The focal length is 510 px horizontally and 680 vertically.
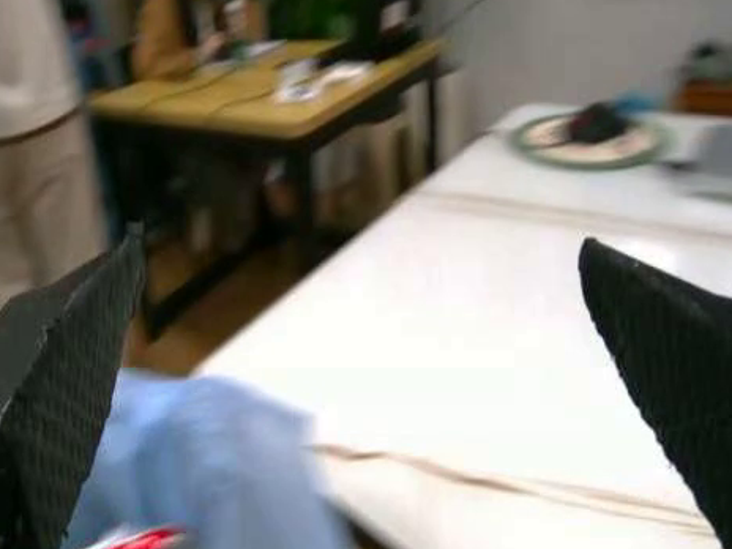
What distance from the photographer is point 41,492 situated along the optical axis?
73mm

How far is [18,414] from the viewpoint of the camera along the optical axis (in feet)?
0.219

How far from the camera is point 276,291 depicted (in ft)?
7.069

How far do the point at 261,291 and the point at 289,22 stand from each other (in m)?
1.151

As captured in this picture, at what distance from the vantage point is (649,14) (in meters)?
2.218

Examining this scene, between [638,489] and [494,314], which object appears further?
[494,314]

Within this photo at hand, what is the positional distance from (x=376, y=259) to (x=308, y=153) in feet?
2.145

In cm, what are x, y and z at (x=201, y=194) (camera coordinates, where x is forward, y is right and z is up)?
(209.5, -70.3, 25.4)

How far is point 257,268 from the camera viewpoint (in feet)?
7.542

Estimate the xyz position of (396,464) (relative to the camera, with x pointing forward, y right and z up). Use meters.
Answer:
(0.392, 0.021, -0.106)

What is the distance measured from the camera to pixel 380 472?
0.389m

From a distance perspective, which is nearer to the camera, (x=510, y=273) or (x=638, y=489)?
(x=638, y=489)

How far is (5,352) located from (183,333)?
201.2 centimetres

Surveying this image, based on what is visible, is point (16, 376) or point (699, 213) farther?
point (699, 213)

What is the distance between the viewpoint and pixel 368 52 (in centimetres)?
153.7

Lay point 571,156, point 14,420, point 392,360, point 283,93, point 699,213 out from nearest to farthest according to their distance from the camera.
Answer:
point 14,420
point 392,360
point 699,213
point 571,156
point 283,93

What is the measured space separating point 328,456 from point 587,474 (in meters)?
0.184

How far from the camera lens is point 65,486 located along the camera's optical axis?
0.079 meters

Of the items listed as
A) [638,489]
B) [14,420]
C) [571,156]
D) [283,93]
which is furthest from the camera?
[283,93]

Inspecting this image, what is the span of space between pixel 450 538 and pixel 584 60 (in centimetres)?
243.2

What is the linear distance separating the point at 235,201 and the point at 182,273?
0.338m

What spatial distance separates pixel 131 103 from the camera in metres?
1.561

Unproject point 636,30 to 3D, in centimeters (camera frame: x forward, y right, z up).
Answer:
(226.2, 114.0, 77.9)
